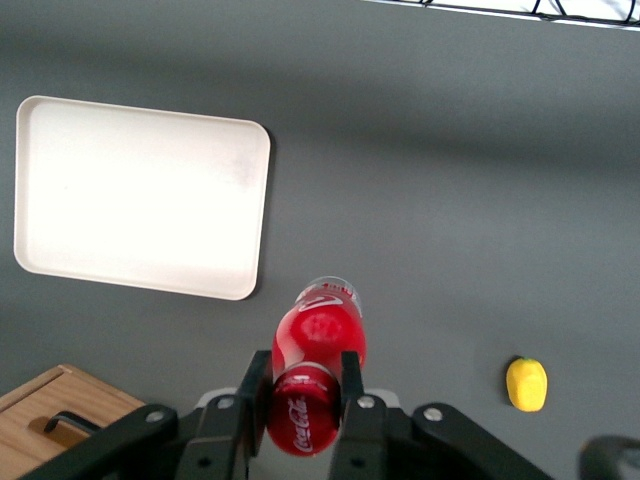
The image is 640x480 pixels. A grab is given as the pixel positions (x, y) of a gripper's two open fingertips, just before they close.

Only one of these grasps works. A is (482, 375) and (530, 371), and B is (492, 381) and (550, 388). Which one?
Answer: B

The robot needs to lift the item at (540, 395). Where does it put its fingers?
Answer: [[501, 400], [541, 357]]

